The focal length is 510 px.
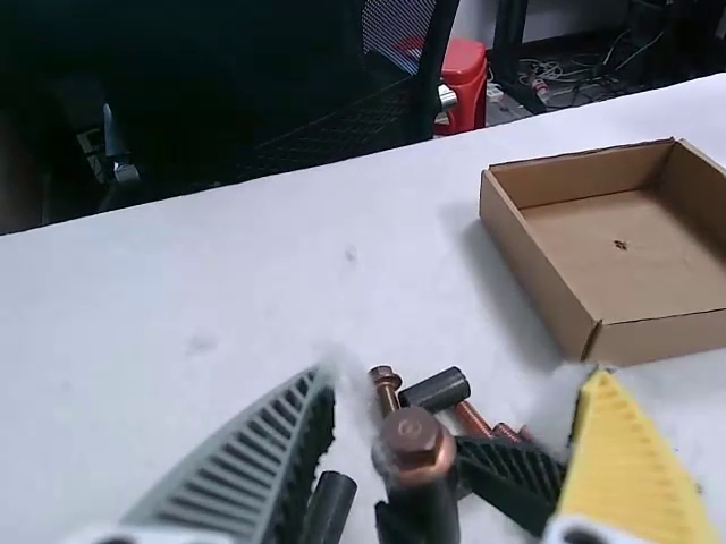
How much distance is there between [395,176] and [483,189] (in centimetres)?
9.8

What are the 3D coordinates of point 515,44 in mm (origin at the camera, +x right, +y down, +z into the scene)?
(624, -947, 2115)

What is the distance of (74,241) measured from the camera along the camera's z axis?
0.407m

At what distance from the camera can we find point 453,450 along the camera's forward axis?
5.06 inches

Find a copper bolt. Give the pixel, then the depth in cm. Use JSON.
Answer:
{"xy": [414, 445], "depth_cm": 12.3}

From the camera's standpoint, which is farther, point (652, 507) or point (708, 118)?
point (708, 118)

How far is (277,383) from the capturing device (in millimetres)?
296

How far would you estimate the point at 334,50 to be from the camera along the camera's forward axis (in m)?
0.697

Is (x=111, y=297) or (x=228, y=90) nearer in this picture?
(x=111, y=297)

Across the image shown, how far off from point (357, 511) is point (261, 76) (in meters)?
0.596

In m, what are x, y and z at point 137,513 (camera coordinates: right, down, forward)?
(-0.036, 0.038, 0.082)

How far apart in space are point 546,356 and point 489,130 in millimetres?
274

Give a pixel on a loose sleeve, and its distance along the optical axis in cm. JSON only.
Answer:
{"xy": [433, 389], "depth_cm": 26.5}

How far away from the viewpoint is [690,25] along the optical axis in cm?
190.4

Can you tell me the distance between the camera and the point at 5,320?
1.142 ft

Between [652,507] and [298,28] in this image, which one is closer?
[652,507]

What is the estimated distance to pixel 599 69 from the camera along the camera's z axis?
7.045ft

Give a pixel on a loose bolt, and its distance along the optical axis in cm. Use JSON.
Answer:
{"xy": [386, 380], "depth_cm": 28.0}

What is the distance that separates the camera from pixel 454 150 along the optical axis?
474 mm

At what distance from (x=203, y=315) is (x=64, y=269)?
0.129m
